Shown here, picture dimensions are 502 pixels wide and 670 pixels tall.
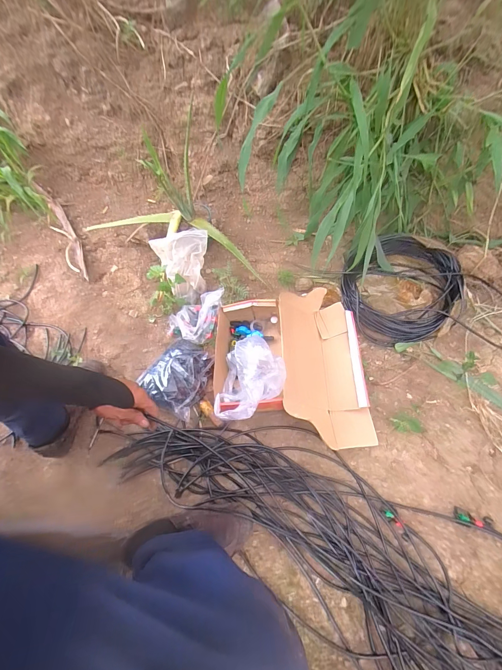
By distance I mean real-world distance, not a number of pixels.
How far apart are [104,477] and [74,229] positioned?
89.3cm

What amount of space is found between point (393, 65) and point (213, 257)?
708 millimetres

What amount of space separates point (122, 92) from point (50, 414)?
3.434 feet

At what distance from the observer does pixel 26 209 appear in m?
1.19

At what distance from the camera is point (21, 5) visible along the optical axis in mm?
991

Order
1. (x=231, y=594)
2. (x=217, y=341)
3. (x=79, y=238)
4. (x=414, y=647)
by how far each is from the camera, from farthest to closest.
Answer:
(x=79, y=238) → (x=217, y=341) → (x=414, y=647) → (x=231, y=594)

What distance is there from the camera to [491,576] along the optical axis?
0.59 meters

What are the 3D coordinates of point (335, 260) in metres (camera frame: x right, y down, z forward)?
(0.290, -0.258, 1.035)

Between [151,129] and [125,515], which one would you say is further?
[151,129]

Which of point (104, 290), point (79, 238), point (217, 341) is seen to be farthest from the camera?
point (79, 238)

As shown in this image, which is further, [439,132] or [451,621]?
[439,132]

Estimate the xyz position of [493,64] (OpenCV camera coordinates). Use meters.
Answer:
(0.655, -0.730, 0.810)

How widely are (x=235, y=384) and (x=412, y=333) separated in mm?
504

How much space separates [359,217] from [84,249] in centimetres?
96.8

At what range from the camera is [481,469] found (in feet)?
2.23

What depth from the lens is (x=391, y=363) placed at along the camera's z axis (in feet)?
2.70

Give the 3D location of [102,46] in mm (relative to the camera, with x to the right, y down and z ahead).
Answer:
(-492, -956, 996)

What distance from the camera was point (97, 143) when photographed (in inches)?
44.01

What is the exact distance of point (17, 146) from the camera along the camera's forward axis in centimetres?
111.5

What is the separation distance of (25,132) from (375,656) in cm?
184.3

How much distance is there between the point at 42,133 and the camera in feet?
3.71

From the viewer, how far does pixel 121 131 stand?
1.11m
